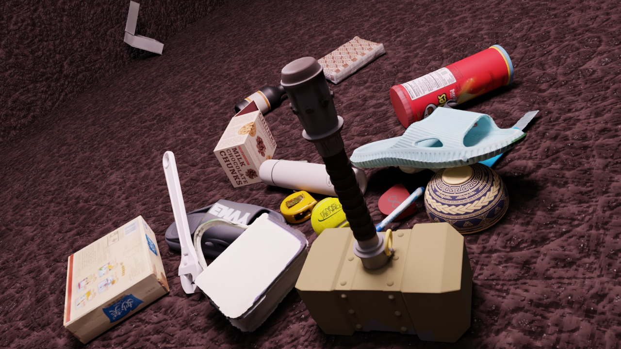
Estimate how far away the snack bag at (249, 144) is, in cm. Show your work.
Edges: (228, 123), (261, 181)
True size across the line of sight ≈ 14.6 cm
Size in the image = √((261 - 228)² + (181 - 123)²) = 67 px
Focal length ≈ 450 px
Depth = focal length × true size / size in the image = 450 × 14.6 / 67 = 98.1 cm
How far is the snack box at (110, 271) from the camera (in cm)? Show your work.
Edges: (63, 310), (159, 250)
True size across the line of sight ≈ 19.9 cm
Size in the image = √((159 - 63)² + (310 - 250)²) = 113 px
Depth = focal length × true size / size in the image = 450 × 19.9 / 113 = 79.2 cm
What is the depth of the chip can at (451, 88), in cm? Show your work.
Edges: (394, 109), (510, 59)
True size across the line of sight ≈ 24.3 cm
Size in the image = √((510 - 394)² + (109 - 59)²) = 126 px
Depth = focal length × true size / size in the image = 450 × 24.3 / 126 = 86.8 cm
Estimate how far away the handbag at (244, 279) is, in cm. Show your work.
Edges: (216, 309), (296, 229)
True size across the line of sight ≈ 16.6 cm
Size in the image = √((296 - 216)² + (309 - 229)²) = 113 px
Depth = focal length × true size / size in the image = 450 × 16.6 / 113 = 66.1 cm
